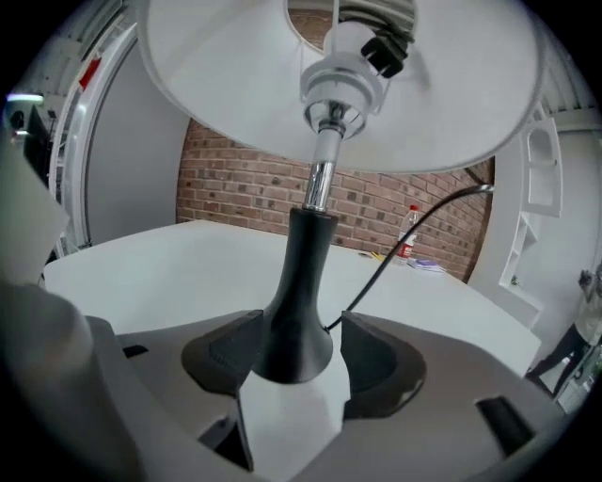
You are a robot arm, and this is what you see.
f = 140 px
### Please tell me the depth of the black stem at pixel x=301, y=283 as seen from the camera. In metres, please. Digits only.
0.094

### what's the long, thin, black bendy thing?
a power cable

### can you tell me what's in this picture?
a gripper is around the dark base of a lamp with a white shade, with a white table and a brick wall behind it and a person off to the right.

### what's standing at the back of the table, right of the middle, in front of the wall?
it's a clear bottle with a red cap.

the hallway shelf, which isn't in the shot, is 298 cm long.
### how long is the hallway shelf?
298 cm

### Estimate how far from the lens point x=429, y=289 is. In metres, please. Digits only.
0.321

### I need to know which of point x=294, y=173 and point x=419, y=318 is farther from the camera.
point x=294, y=173

